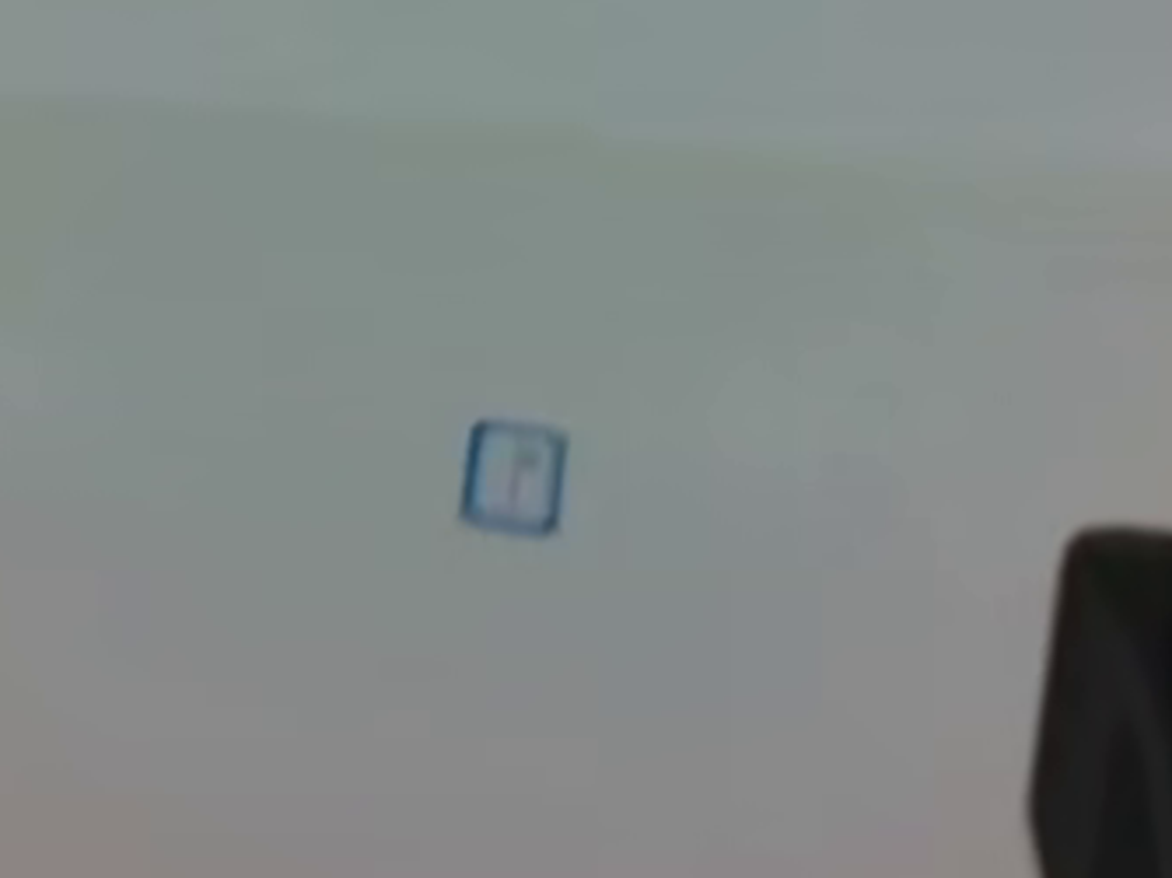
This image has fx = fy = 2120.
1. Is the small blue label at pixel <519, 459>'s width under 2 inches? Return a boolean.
true
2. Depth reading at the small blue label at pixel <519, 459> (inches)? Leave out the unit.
22.0
